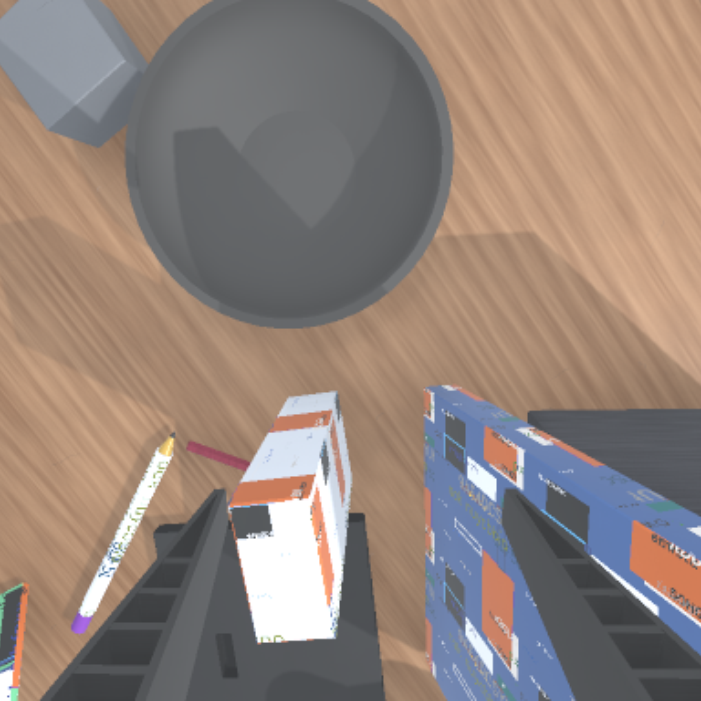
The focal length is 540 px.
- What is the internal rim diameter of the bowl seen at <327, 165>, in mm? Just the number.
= 133
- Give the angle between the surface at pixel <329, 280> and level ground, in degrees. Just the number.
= 37
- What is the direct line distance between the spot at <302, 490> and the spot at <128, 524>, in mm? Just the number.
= 176
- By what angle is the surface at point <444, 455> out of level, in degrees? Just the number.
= 73
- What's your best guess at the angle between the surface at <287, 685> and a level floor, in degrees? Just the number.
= 0
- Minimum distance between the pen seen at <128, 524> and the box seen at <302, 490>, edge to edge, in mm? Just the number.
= 65
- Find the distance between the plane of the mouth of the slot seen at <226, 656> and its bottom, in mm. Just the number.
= 8
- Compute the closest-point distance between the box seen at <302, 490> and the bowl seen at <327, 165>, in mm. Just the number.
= 40
